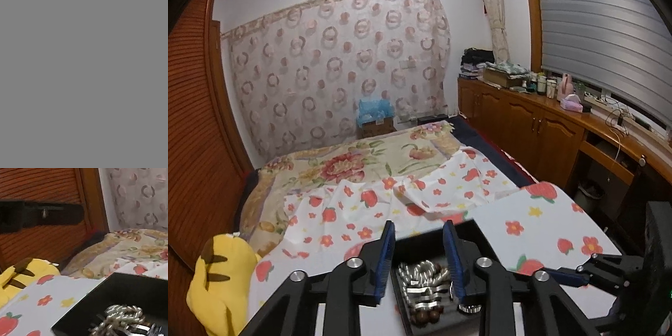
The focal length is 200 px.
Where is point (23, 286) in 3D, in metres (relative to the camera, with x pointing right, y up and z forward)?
(-0.240, -0.117, 0.739)

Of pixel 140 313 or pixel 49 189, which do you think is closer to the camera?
pixel 140 313

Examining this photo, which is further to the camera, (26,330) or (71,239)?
(71,239)

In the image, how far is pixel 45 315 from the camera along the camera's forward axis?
346 mm

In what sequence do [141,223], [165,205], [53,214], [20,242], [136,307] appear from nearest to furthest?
[53,214] < [136,307] < [20,242] < [165,205] < [141,223]

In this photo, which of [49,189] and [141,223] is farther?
[141,223]

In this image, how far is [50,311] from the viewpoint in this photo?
13.90 inches

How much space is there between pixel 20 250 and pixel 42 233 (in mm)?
169

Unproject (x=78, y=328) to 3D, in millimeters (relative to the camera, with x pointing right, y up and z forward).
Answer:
(-10, -93, 234)

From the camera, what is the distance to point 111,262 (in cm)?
106.3

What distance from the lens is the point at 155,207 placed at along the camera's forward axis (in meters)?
2.034

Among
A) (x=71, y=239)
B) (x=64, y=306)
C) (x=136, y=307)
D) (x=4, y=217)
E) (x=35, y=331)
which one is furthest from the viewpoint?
(x=71, y=239)

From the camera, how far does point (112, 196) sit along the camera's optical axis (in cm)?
233.1

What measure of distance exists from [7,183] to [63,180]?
40.5 centimetres

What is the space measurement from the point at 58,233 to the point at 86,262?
28.9 cm

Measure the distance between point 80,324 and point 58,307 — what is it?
0.125m

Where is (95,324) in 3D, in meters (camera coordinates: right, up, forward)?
(0.014, -0.097, 0.255)

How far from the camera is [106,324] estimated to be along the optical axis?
223 mm

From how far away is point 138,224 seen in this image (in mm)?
2252

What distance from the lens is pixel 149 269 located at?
0.905 meters

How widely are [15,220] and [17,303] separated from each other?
37.8cm

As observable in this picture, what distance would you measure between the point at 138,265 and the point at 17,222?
902 mm

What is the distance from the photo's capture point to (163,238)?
1294mm
